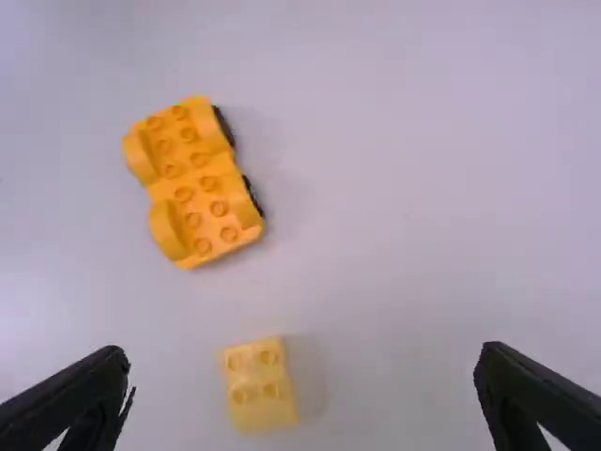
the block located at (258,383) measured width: 3.4cm
